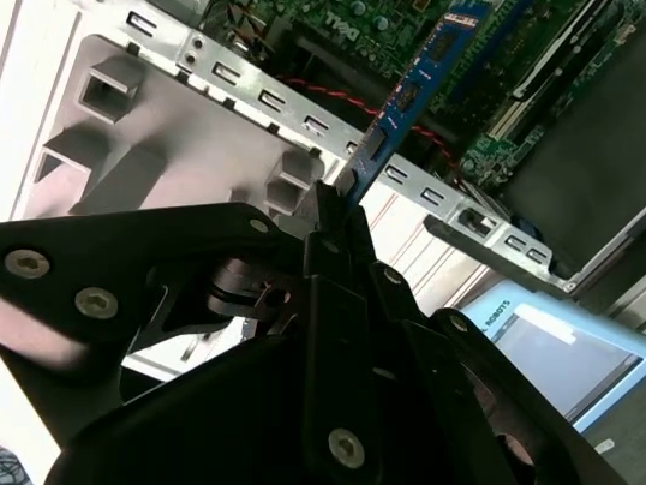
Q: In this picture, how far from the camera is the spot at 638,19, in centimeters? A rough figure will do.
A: About 35 cm.
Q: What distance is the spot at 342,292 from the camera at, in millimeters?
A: About 102 mm.
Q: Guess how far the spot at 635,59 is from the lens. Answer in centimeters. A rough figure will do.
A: About 34 cm.
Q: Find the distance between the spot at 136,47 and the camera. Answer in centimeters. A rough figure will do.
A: About 35 cm.
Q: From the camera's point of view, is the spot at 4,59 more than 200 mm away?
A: Yes.
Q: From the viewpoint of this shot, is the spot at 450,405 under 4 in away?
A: Yes.
